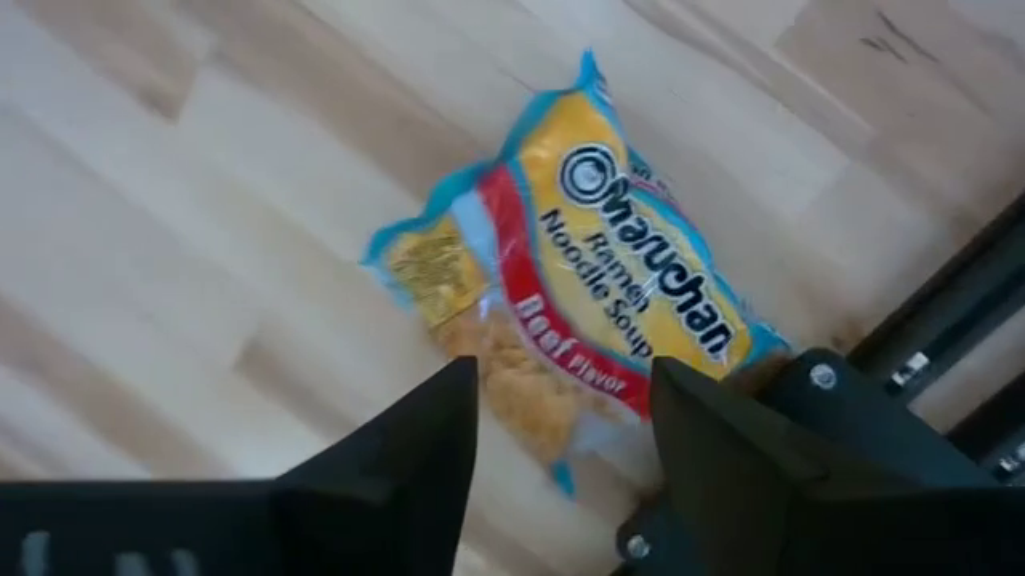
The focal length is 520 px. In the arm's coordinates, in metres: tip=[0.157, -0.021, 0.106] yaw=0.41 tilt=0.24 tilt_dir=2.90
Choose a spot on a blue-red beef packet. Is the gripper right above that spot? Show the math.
Blue-red beef packet: at (593, 304)
Going straight down, the gripper lands at: (589, 295)
Error right in the picture ≈ 0.002 m
Error up in the picture ≈ -0.004 m
Picture right, in the arm's axes = (cos(yaw), sin(yaw)) = (cos(0.41), sin(0.41)) = (0.917, 0.399)
Picture up, in the arm's axes = (-sin(yaw), cos(yaw)) = (-0.399, 0.917)
Move = error right * picture right + error up * picture up = 0.002 * (0.917, 0.399) + (-0.004) * (-0.399, 0.917) = (0.003, -0.003) m
Target = tip + move = (0.157, -0.021) + (0.003, -0.003) = (0.160, -0.024) m
Distance to move = sqrt(0.003^2 + (-0.003)^2) = 0.004 m
Lined up (within 0.02 m)? 0.004 < 0.02, so yes
